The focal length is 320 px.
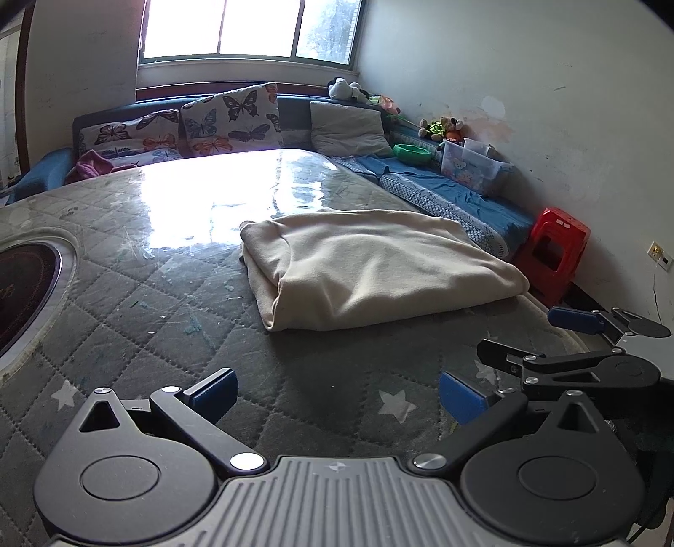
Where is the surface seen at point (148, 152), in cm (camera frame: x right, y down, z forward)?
(-101.2, -76.1, 131.3)

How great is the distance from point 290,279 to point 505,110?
211.6cm

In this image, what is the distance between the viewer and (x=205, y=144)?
4.975 feet

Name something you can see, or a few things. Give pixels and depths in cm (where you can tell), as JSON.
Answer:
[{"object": "grey quilted table", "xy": [139, 294], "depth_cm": 22.2}, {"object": "cream garment", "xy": [371, 264], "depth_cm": 27.4}, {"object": "red plastic stool", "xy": [552, 252], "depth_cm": 139.3}, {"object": "round inset burner", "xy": [25, 290]}]

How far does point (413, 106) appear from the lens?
7.077ft

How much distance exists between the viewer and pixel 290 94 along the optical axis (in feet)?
6.757

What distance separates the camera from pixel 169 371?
17.7 centimetres

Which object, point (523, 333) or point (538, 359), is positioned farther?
point (523, 333)

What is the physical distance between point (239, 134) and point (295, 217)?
1641 mm

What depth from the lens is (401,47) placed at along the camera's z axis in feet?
6.572

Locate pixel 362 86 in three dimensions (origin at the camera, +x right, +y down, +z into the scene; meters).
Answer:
(0.222, -2.030, 2.539)

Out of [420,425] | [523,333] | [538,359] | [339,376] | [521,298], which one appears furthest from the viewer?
[521,298]

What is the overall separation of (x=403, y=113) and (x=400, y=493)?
9.099 ft

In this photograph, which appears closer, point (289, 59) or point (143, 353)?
point (143, 353)

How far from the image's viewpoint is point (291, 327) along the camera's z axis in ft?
0.695

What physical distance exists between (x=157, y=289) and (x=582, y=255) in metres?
2.007

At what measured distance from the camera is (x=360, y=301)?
230 mm

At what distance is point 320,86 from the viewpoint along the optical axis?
2324mm
